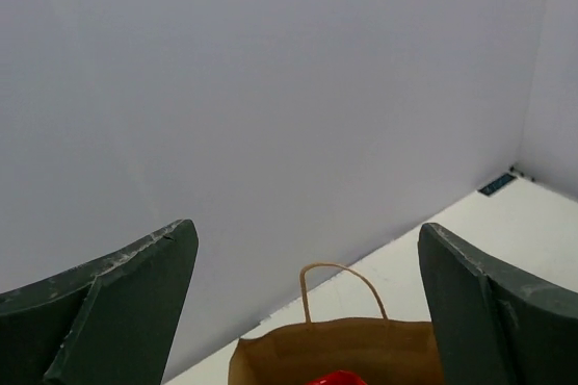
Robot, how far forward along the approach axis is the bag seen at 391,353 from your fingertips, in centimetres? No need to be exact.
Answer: 5
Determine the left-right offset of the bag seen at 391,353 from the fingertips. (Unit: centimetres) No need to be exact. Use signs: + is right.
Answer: +8
